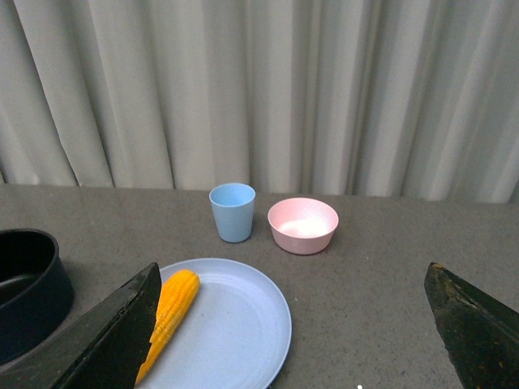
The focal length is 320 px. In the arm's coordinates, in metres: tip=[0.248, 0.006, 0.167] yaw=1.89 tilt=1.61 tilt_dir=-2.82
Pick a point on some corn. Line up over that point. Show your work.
Corn: at (179, 291)
Where the gripper would land: below the picture
Error right in the picture ≈ -0.117 m
Error up in the picture ≈ 0.229 m
Picture right, in the arm's axes = (cos(yaw), sin(yaw)) = (cos(1.89), sin(1.89)) = (-0.314, 0.949)
Picture up, in the arm's axes = (-sin(yaw), cos(yaw)) = (-0.949, -0.314)
Move = error right · picture right + error up · picture up = -0.117 · (-0.314, 0.949) + 0.229 · (-0.949, -0.314) = (-0.181, -0.183) m
Target = tip + move = (0.248, 0.006) + (-0.181, -0.183) = (0.067, -0.177) m
Length of the move = √((-0.181)² + (-0.183)²) = 0.257 m
Lined up already (within 0.02 m)? 0.257 ≥ 0.02, so no
